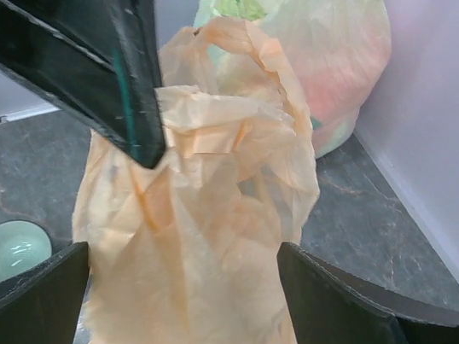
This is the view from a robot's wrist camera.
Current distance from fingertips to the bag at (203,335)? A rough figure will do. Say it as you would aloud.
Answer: four centimetres
